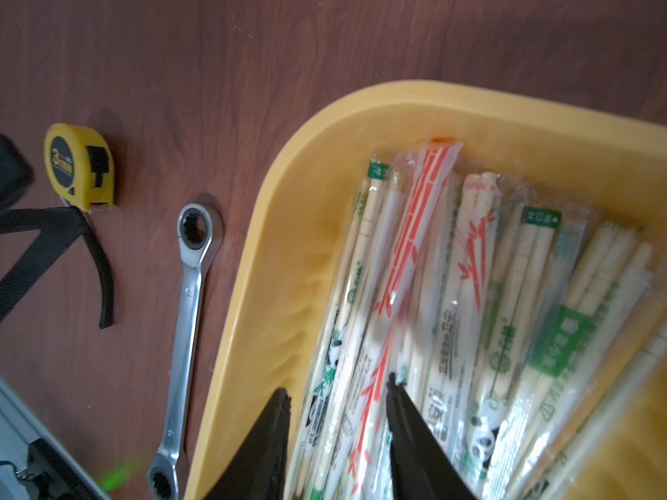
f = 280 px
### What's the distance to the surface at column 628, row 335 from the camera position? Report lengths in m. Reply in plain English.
The camera sees the surface at column 628, row 335 at a depth of 0.097 m.

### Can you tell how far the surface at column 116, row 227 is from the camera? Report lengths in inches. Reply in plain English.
The distance between the lens and the surface at column 116, row 227 is 8.8 in.

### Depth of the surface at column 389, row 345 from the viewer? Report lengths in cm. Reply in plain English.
The surface at column 389, row 345 appears at a camera distance of 12.5 cm.

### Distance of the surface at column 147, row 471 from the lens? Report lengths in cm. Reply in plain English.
The distance between the lens and the surface at column 147, row 471 is 24.6 cm.

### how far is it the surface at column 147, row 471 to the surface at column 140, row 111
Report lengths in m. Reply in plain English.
The distance separating the surface at column 147, row 471 and the surface at column 140, row 111 is roughly 0.270 m.

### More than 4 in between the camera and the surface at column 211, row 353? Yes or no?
yes

